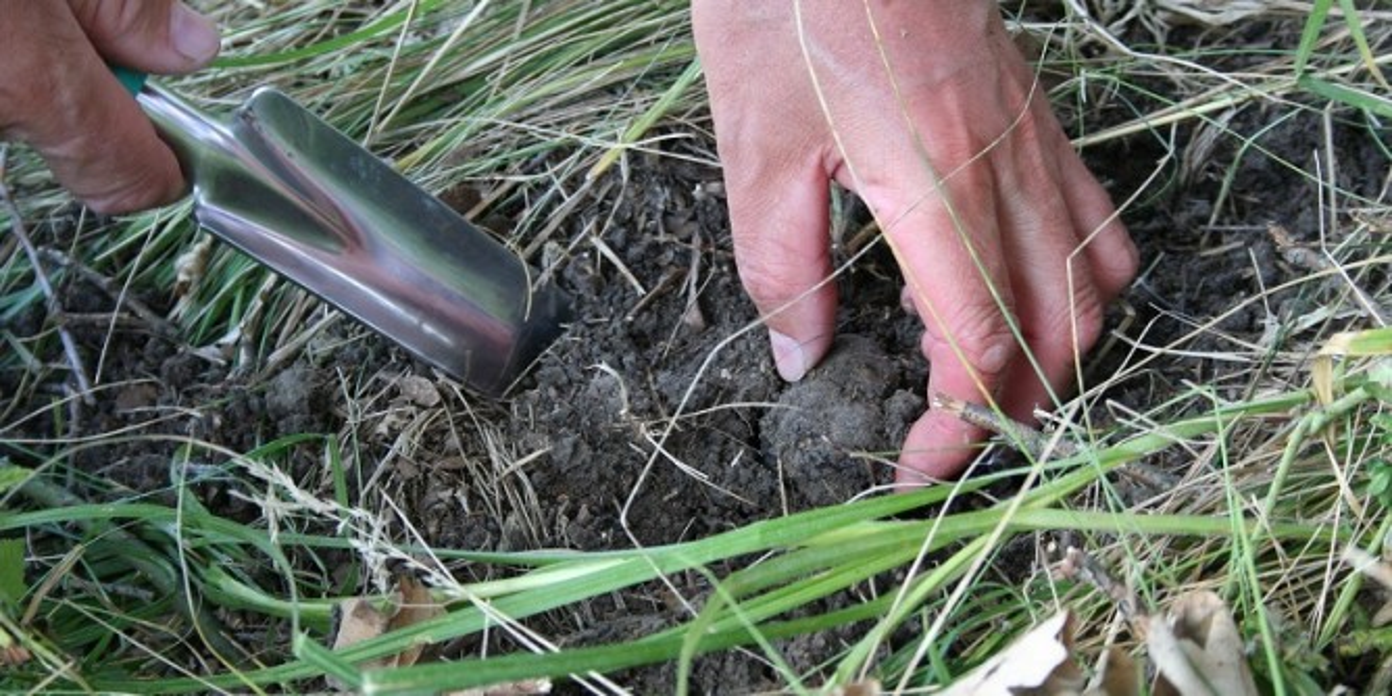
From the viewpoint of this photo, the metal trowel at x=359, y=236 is 739 millimetres away.
